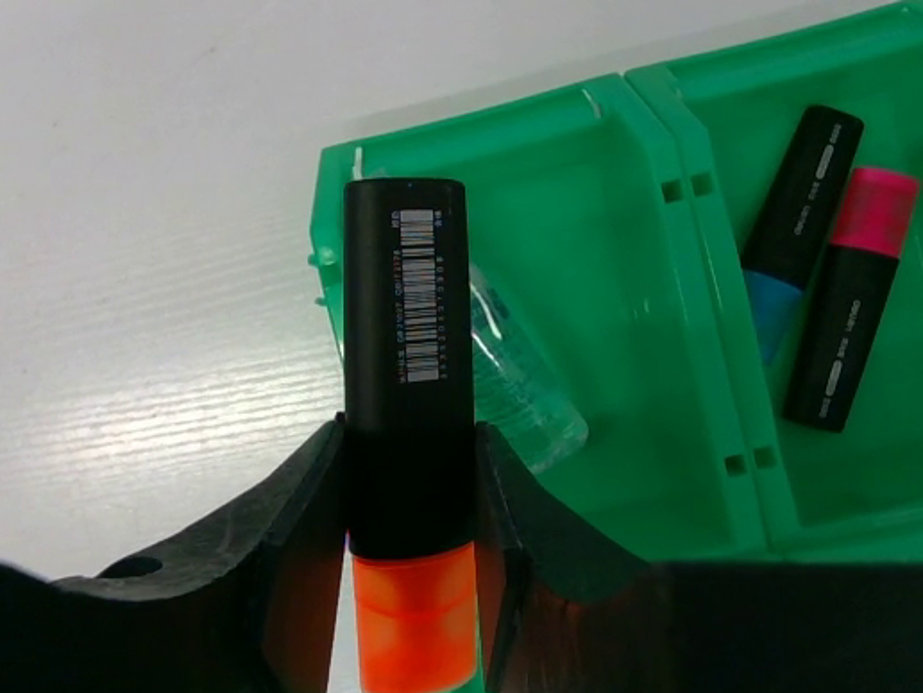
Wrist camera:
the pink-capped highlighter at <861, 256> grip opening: 26 millimeters
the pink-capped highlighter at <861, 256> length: 104 millimeters
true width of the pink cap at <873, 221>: 26 millimeters
